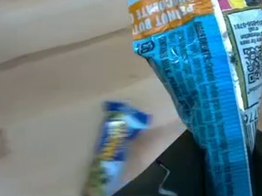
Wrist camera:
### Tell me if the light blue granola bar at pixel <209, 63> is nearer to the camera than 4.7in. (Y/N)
Y

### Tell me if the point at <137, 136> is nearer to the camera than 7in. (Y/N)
N

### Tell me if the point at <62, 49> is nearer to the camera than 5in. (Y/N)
N

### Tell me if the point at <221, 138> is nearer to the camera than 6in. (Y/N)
Y

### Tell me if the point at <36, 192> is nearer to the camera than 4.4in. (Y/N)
N

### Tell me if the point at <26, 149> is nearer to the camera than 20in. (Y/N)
Y

